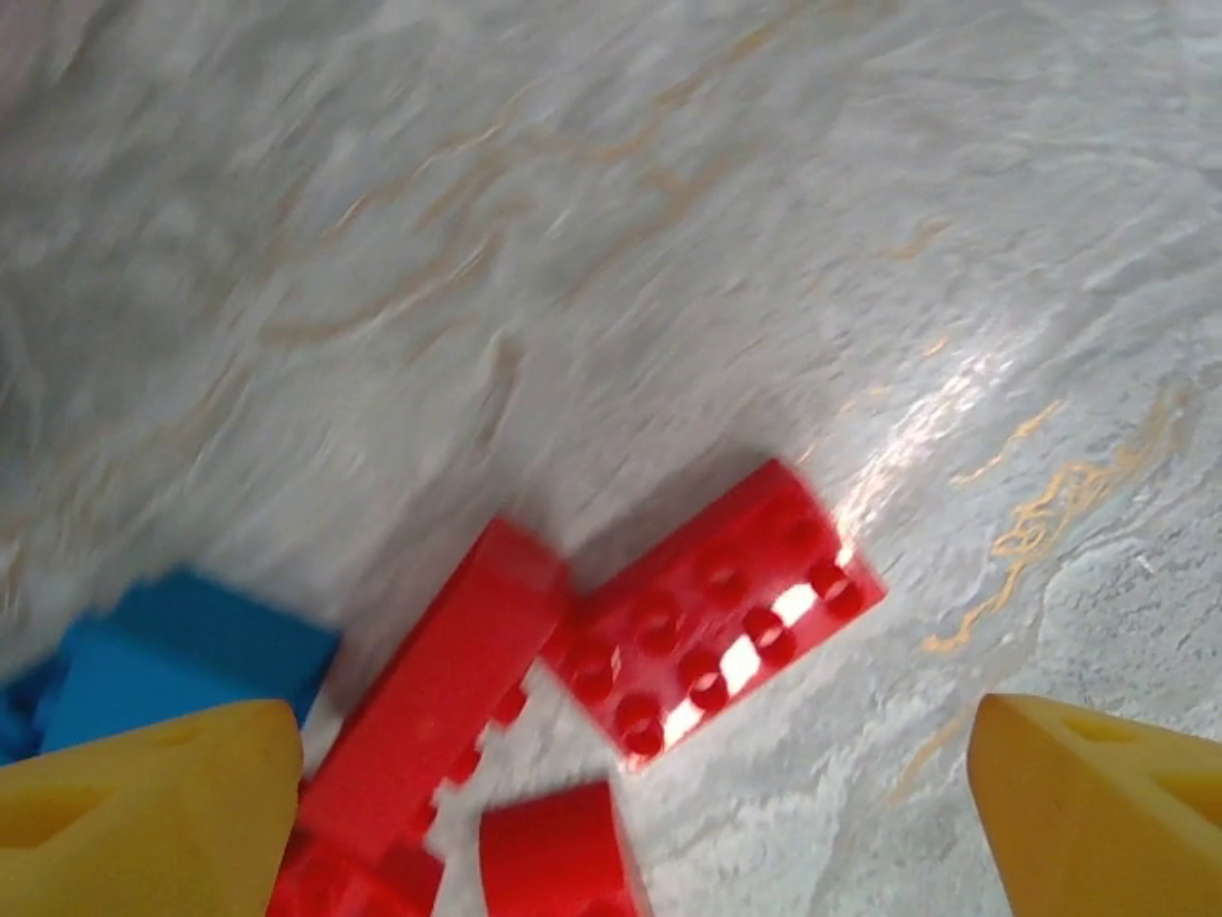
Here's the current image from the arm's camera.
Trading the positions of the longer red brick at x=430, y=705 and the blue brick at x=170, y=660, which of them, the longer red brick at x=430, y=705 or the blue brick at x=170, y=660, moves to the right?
The blue brick.

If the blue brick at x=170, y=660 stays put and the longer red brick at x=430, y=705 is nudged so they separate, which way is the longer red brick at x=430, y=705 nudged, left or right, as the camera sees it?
Right.

